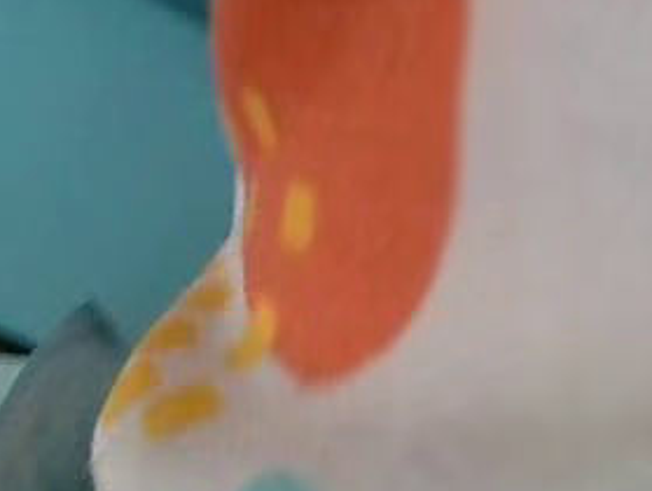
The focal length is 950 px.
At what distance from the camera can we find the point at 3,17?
2.957 ft

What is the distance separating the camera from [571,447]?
0.071 meters

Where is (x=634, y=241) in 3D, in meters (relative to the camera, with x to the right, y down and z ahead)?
(0.023, 0.000, 0.074)

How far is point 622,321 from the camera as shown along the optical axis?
0.072 metres

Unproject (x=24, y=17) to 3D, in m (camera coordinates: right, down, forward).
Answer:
(-0.299, -0.224, 0.904)

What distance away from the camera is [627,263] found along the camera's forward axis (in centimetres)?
7.3

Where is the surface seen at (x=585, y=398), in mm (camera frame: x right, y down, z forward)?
(18, 11, 71)

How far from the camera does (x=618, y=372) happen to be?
7.1 centimetres

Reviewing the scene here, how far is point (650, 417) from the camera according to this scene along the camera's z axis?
6.8 cm

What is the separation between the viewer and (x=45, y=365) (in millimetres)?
834

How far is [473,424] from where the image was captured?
7.7 centimetres

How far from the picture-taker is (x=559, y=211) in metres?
0.081
